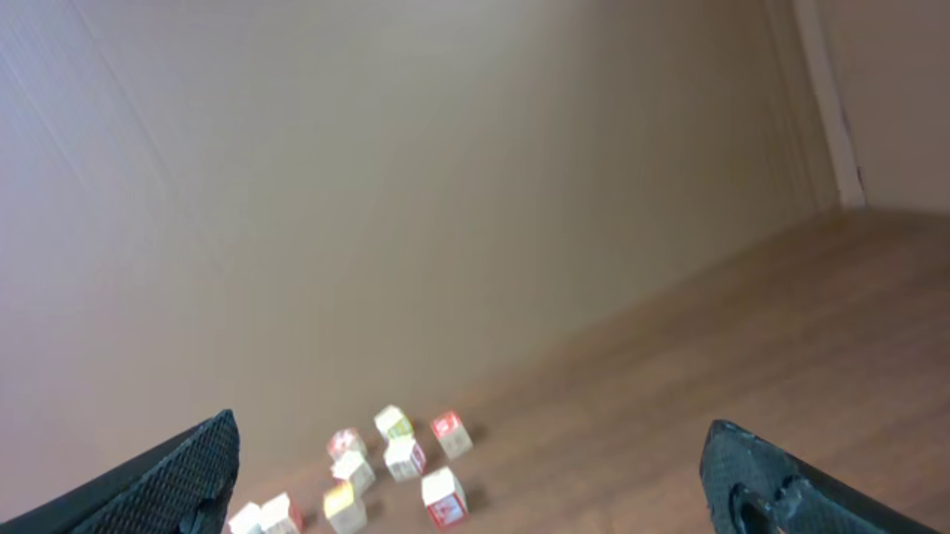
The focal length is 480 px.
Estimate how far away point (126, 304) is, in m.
0.582
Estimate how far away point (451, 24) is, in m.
0.550
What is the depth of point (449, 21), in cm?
54.8
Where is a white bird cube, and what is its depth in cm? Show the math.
Pixel: (404, 451)
Edge pixels: (398, 438), (411, 476)
Apparent size = sqrt((411 - 398)^2 + (476 - 438)^2) = 40 px
Actual size ≈ 4.1 cm
Distance = focal length * actual size / apparent size = 480 * 4.1 / 40 = 49.2 cm
